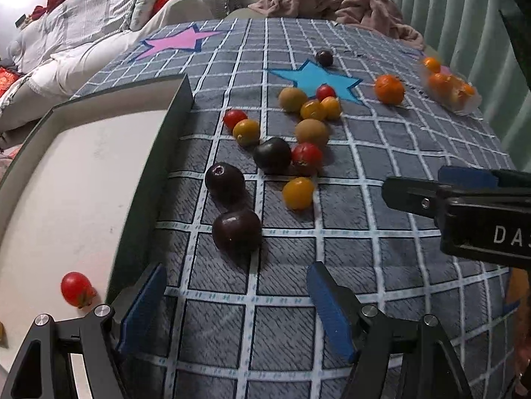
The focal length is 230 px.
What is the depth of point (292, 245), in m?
0.133
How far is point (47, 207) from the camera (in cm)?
16.2
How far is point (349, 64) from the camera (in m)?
0.269
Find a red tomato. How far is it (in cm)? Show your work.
Location: (233, 116)
Edges: (224, 124), (242, 110)
Span in pixels = √((242 - 224)² + (124 - 110)²) = 23 px
True span ≈ 1.9 cm
Depth = focal length × true span / span in pixels = 230 × 1.9 / 23 = 19.0 cm
